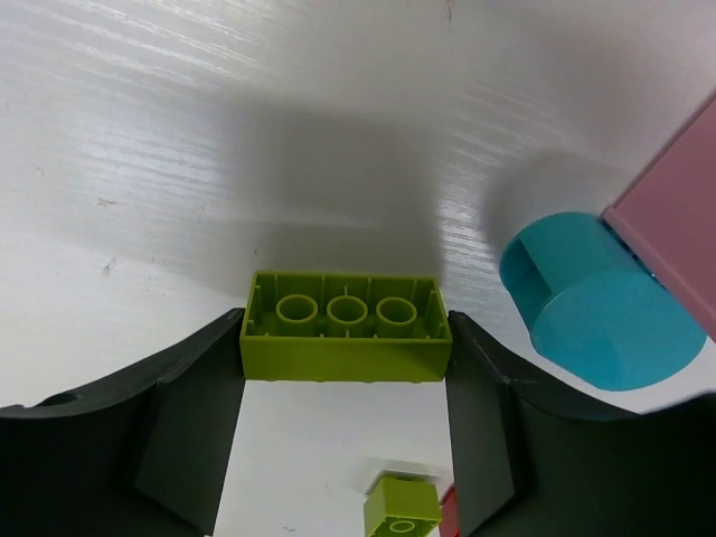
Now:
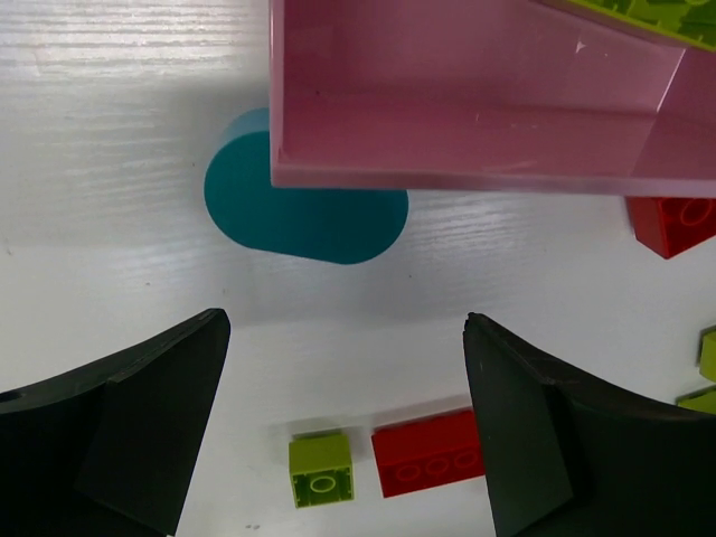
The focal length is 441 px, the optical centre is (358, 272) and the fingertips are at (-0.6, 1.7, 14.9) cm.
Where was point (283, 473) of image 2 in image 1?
[355, 498]
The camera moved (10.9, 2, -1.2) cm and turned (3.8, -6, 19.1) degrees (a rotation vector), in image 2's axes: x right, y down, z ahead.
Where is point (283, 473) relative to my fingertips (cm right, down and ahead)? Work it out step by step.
In image 1: (355, 498)
Lens distortion: small
Without the rotation = (355, 498) rotated by (-3.8, 6, -19.1) degrees = (484, 519)
Shift in x = 484 - 283 = 201 px
Pixels from centre = 484 - 358 = 126 px
Depth = (focal length · move right - pixels from centre · move ahead) / shift = (441 · 10.9 - 126 · (-1.2)) / 201 = (4806.9 - (-151.2)) / 201 = 4958.1 / 201 = 24.7 cm
Right of the camera = (x - centre x) · depth / focal length = (283 - 358) · 24.7 / 441 = -4.2 cm
Down from the camera = (y - centre y) · depth / focal length = (473 - 272) · 24.7 / 441 = 11.3 cm
Offset = (right, down, depth) - fingertips = (-4.2, 11.3, 24.7) - (-0.6, 1.7, 14.9) = (-3.6, 9.6, 9.8) cm
Between the fingers? no
